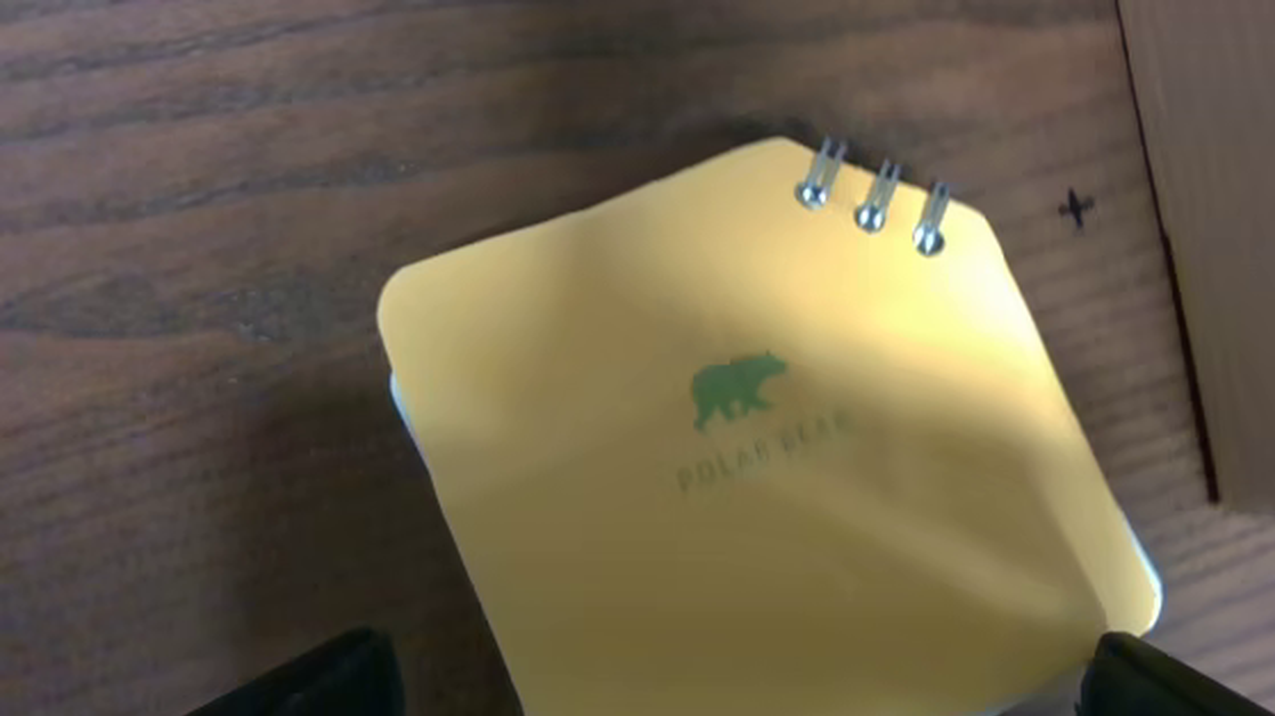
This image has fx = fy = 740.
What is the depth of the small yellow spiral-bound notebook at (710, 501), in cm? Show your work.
Actual span: about 9.0 cm
Endpoints: (478, 592), (1049, 369)
Span in the image = sqrt((1049 - 478)^2 + (592 - 369)^2) = 613 px
Depth = focal length * actual span / span in the image = 740 * 9.0 / 613 = 10.9 cm
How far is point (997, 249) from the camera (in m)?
0.115
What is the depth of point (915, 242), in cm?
11.4
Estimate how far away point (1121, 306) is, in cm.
11.7
